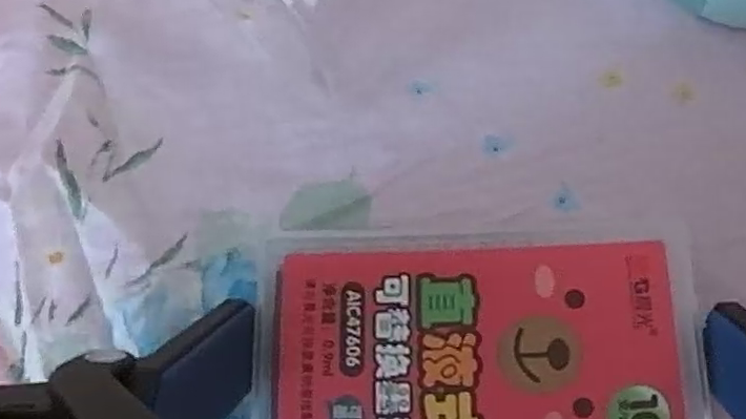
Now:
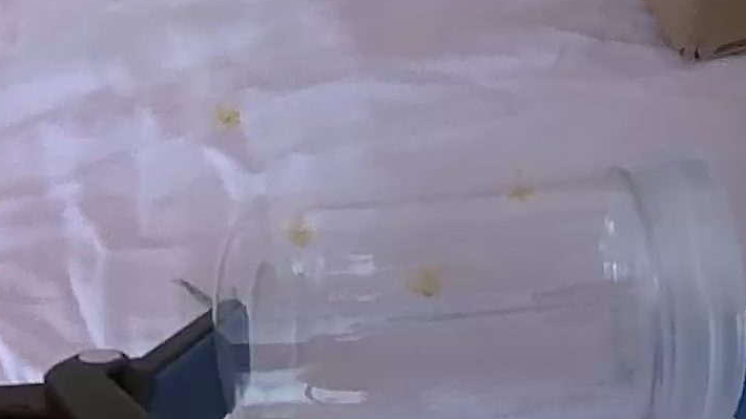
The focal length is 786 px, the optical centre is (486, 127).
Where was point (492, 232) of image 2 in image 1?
out of view
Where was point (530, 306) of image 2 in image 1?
out of view
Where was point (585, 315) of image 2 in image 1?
out of view
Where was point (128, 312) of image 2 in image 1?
out of view
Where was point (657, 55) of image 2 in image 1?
out of view
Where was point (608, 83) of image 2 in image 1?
out of view
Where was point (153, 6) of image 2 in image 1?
out of view
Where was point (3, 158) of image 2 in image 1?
out of view
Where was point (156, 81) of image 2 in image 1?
out of view
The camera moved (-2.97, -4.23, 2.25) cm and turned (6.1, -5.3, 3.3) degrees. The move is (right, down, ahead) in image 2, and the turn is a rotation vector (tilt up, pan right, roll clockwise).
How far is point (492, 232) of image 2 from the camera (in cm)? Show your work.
In image 1: out of view, so can't triangulate
Depth by eye ~ 13.2 cm
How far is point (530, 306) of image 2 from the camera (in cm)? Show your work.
In image 1: out of view, so can't triangulate
Depth by eye ~ 12.6 cm
